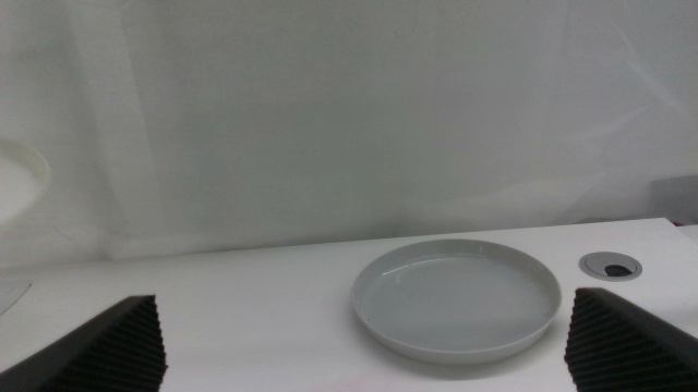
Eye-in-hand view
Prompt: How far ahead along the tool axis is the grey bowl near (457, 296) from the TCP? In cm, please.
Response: 30.5 cm

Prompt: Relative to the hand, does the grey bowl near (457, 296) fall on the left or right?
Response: Right

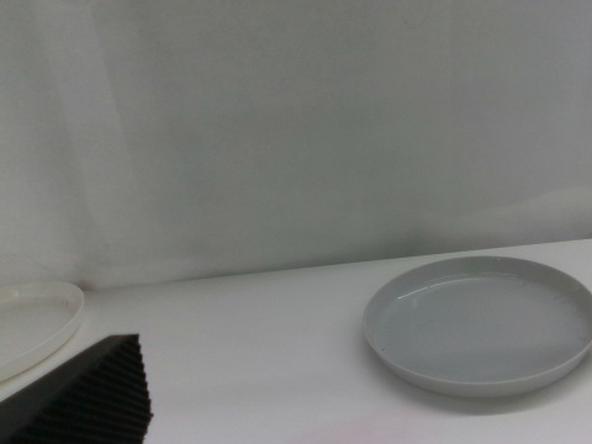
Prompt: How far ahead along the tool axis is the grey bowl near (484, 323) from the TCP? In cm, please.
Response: 30.4 cm

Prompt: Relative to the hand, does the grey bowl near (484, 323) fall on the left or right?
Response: Right

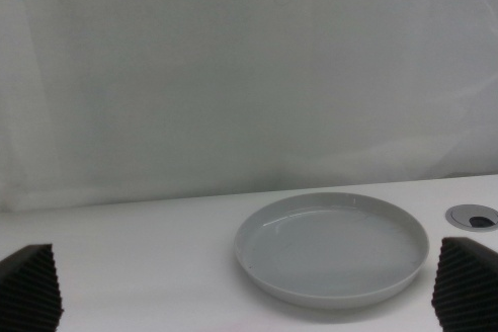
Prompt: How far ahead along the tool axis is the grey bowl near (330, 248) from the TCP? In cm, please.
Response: 30.1 cm

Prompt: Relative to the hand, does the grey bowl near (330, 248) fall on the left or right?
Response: Right

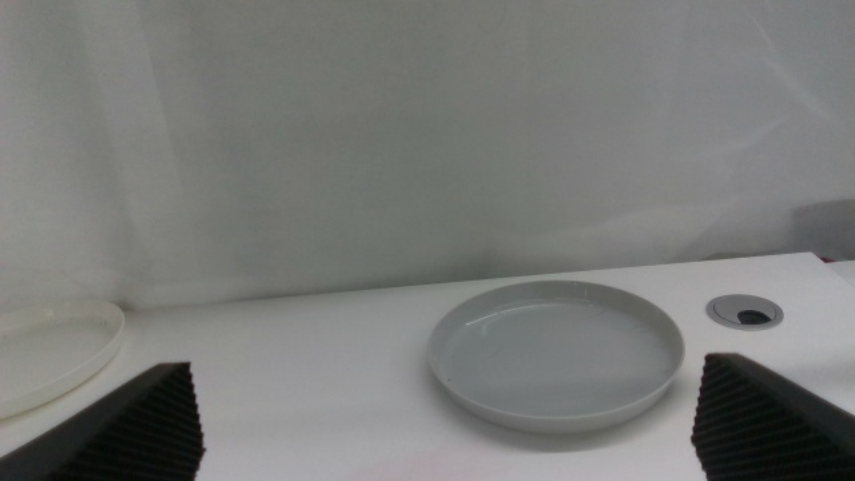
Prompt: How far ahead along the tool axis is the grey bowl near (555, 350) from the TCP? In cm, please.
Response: 30.8 cm

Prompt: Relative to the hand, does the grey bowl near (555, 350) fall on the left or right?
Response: Right

